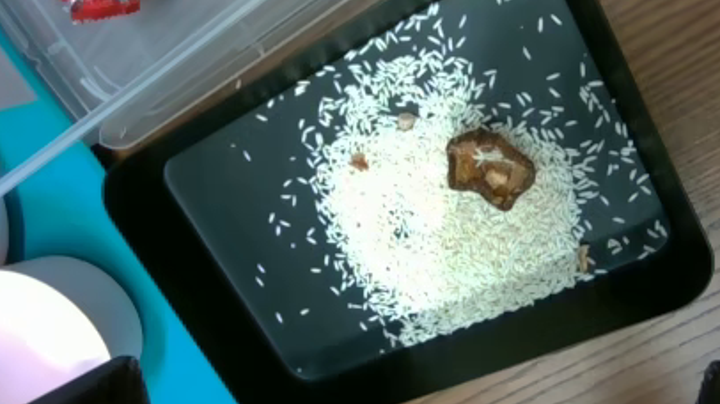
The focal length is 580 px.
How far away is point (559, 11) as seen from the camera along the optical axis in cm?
25.9

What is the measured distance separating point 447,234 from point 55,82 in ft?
0.787

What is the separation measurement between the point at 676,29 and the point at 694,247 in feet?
0.338

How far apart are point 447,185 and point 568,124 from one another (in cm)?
6.8

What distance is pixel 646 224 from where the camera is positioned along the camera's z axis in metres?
0.282

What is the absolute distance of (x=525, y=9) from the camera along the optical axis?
0.263 m

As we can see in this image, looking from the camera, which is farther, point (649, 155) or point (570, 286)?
point (570, 286)

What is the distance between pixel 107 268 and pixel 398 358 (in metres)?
0.198

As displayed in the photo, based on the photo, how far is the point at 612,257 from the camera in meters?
0.294

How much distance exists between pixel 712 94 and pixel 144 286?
350 mm

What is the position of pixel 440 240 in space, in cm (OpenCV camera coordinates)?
(4.5, 2.1, 31.5)

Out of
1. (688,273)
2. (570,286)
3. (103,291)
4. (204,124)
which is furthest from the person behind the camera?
(103,291)

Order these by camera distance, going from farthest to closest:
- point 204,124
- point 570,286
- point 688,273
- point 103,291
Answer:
point 103,291, point 204,124, point 570,286, point 688,273

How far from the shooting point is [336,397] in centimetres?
36.0

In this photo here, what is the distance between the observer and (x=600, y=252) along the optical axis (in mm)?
294

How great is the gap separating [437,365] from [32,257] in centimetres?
27.9

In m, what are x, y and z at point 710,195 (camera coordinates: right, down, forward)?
(0.175, -0.003, 0.271)

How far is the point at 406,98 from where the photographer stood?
29.5 cm

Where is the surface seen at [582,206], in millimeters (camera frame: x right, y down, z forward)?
(115, 2, 288)

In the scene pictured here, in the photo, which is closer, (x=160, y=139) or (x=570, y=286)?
(x=570, y=286)

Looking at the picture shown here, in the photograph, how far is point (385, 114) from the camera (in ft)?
0.988

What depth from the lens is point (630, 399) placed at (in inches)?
12.74

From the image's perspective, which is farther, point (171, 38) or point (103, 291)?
point (103, 291)
